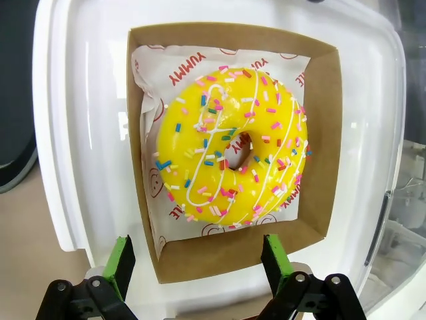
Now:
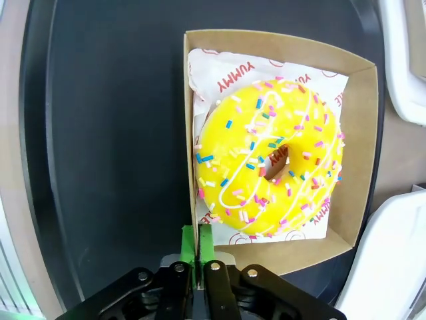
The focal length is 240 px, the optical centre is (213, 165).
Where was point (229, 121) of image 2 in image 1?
moved
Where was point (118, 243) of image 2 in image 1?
out of view
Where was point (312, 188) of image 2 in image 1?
moved
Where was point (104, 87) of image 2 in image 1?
out of view
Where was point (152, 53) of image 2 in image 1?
out of view
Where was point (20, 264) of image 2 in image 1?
out of view
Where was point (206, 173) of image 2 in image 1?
moved
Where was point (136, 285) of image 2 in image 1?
on the gripper
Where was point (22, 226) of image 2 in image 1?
out of view
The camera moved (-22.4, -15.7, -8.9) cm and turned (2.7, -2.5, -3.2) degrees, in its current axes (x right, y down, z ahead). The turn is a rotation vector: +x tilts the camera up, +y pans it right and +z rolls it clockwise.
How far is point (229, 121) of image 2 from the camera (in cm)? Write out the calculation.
In image 1: it moved, so can't triangulate
Depth by eye ≈ 10.6 cm
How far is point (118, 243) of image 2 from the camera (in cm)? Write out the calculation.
In image 1: out of view, so can't triangulate
Depth by eye ≈ 15.1 cm
